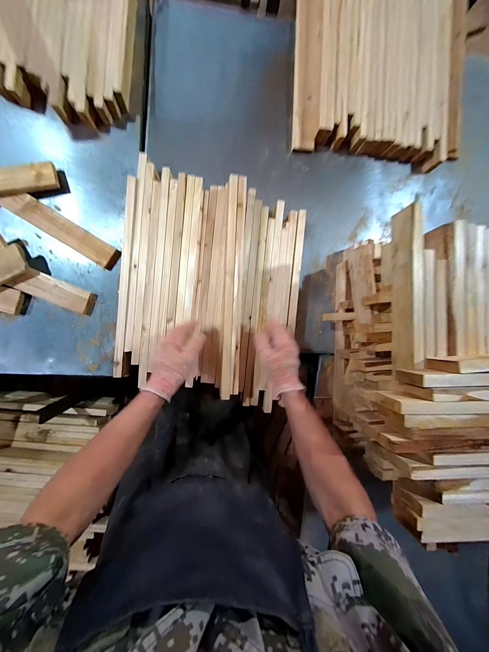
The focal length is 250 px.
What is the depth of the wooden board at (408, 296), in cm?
44.6
